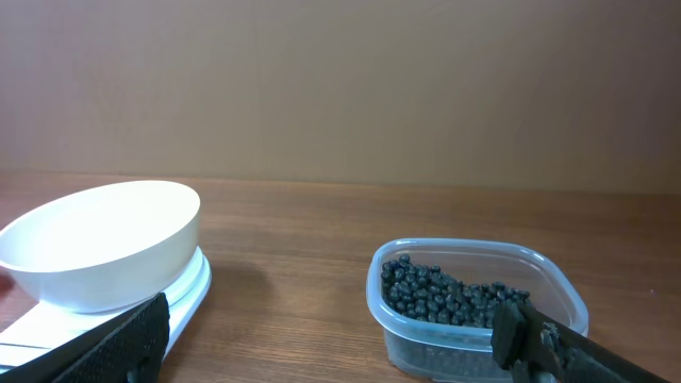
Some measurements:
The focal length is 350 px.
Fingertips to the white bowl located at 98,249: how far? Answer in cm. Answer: 37.7cm
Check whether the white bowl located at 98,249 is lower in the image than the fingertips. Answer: No
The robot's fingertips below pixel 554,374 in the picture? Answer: No
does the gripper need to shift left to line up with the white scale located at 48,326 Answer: Yes
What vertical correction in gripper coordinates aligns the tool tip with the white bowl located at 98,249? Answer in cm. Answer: Down by 14.0cm
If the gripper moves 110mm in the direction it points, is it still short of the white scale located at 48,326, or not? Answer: Yes
